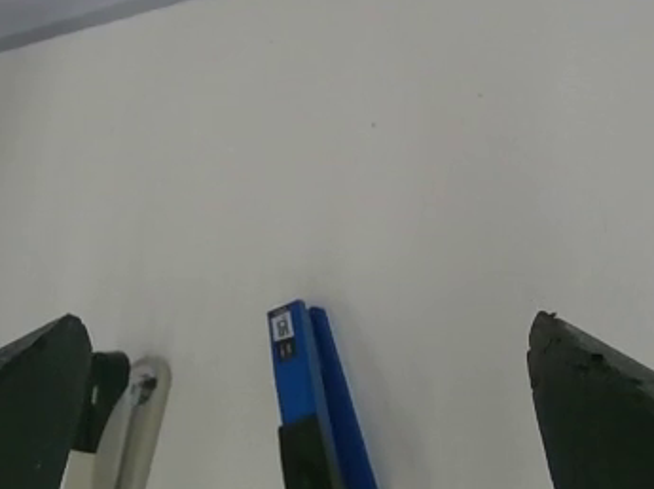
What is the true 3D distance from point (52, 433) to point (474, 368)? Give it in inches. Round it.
about 13in
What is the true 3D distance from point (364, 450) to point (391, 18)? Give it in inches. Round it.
about 12in
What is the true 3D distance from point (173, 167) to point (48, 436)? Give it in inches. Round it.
about 19in
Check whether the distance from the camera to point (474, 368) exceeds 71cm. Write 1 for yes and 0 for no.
0
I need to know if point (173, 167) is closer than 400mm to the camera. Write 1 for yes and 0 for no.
0
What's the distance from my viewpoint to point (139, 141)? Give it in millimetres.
about 625mm
